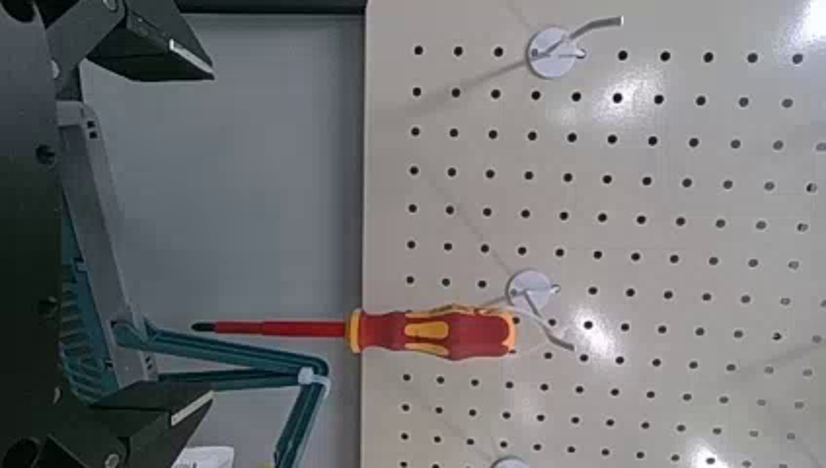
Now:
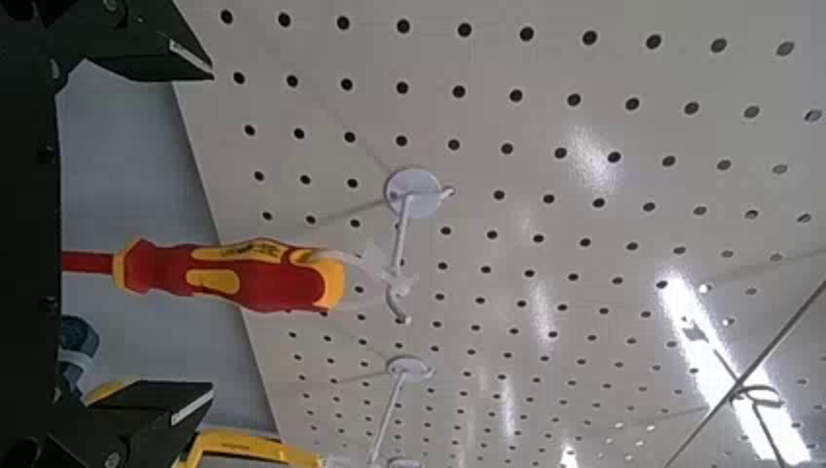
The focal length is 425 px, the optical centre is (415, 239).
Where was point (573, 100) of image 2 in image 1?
[641, 220]
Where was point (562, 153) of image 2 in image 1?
[637, 256]
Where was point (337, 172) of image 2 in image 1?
[472, 275]
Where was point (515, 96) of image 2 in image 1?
[601, 218]
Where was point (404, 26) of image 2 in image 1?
[529, 176]
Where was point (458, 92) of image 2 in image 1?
[563, 216]
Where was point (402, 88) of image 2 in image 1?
[525, 214]
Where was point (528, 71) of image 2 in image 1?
[610, 201]
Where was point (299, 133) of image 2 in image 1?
[448, 246]
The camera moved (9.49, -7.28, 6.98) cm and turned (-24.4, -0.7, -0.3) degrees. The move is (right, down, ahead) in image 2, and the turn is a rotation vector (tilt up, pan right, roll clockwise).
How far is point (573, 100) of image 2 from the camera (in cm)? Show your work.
Match in image 1: (641, 220)
Lens distortion: small
Corrected for the turn = (641, 220) rotated by (24.4, 0.7, 0.3) degrees = (676, 23)
Disparity in x = 676 − 573 = 103 px
Pixels from centre = 676 − 415 = 261 px
Depth = (focal length × move right − pixels from centre × move ahead) ÷ disparity = (425 × 9.49 − 261 × 6.98) ÷ 103 = (4033.25 − 1821.78) ÷ 103 = 2211.47 ÷ 103 = 21.5 cm
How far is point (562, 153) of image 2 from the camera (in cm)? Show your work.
Match in image 1: (637, 256)
Lens distortion: small
Corrected for the turn = (637, 256) rotated by (24.4, 0.7, 0.3) degrees = (662, 67)
Disparity in x = 662 − 562 = 100 px
Pixels from centre = 662 − 415 = 247 px
Depth = (focal length × move right − pixels from centre × move ahead) ÷ disparity = (425 × 9.49 − 247 × 6.98) ÷ 100 = (4033.25 − 1724.06) ÷ 100 = 2309.19 ÷ 100 = 23.1 cm
